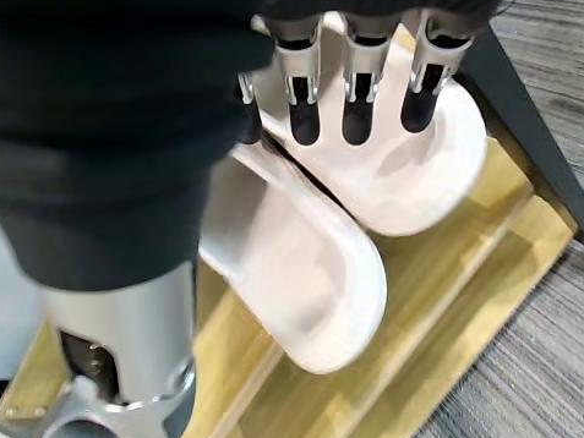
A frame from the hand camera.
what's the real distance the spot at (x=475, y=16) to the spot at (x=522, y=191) Straight line: 0.315m.
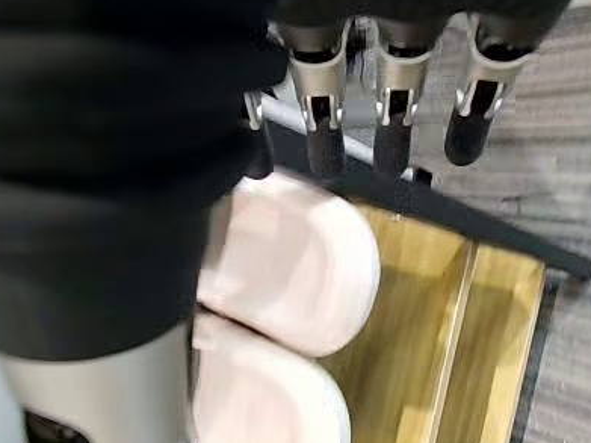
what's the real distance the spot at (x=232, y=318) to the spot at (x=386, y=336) Straight line: 0.185m.
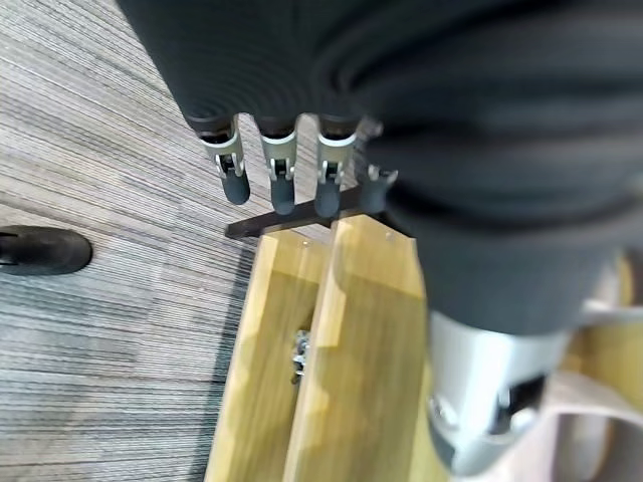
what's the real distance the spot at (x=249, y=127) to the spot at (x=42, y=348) Straight line: 0.474m.
